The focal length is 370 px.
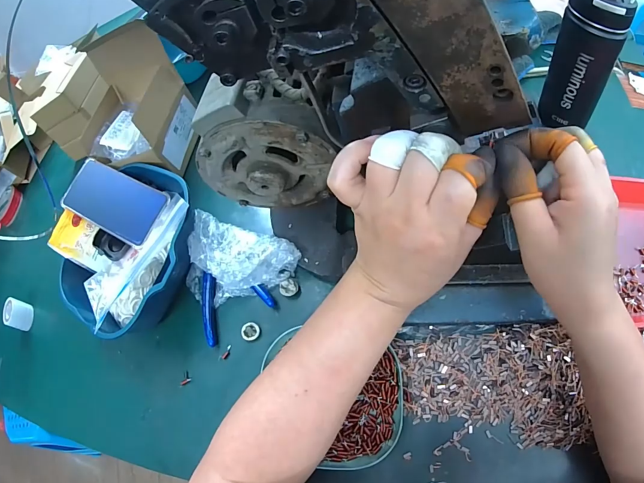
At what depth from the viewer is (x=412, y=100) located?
17.9 centimetres

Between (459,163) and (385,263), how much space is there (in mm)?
79

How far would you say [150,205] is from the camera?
43.0 centimetres

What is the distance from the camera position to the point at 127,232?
41.7 centimetres

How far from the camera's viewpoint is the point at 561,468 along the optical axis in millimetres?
246

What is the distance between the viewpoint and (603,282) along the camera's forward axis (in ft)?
0.556

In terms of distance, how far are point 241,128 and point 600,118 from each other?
0.467m

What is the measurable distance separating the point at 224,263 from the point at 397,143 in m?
0.248

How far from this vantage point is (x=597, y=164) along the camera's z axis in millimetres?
169

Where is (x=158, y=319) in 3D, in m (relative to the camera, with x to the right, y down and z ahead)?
(-0.204, 0.086, 0.413)

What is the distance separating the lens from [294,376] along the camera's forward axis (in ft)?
0.794

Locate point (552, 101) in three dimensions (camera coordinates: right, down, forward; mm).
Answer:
(266, -183, 363)

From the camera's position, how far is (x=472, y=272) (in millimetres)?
313

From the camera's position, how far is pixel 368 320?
24.1 centimetres

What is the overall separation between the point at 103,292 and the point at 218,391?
0.626ft

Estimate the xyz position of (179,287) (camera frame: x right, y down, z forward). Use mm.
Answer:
(-171, 49, 414)
